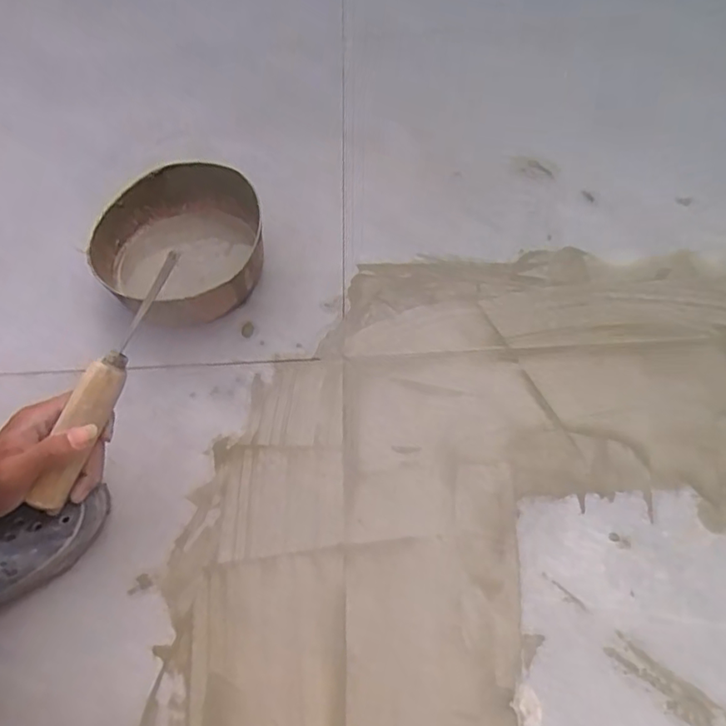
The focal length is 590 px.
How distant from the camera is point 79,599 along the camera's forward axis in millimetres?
478

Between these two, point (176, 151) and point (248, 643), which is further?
point (176, 151)

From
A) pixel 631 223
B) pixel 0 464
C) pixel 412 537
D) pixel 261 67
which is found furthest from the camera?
pixel 261 67

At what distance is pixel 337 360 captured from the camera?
1.926 ft

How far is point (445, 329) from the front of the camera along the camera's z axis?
0.599 meters

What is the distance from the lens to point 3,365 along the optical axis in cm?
60.0

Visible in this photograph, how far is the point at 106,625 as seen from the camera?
1.534 feet

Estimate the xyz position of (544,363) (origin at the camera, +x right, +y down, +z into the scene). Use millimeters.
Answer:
(176, 0, 574)

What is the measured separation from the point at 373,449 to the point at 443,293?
18.8 cm

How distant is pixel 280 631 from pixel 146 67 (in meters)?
0.781

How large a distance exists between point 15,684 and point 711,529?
55.7 cm

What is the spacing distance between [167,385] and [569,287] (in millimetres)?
425

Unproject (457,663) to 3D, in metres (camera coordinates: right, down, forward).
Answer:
(0.070, 0.223, 0.438)

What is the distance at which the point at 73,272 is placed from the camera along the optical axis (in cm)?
67.8

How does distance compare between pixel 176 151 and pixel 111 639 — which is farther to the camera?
pixel 176 151

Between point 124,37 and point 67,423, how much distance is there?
27.16 inches

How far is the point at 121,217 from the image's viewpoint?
2.166 feet

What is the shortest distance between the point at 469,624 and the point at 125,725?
0.264 metres

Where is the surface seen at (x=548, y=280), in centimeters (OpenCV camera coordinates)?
(19.7, -8.7, 62.7)

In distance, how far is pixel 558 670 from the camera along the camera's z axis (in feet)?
1.416

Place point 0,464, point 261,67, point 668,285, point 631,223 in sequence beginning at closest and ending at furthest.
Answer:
1. point 0,464
2. point 668,285
3. point 631,223
4. point 261,67

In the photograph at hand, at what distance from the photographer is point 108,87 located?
0.865 meters

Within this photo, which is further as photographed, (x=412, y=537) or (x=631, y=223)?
(x=631, y=223)
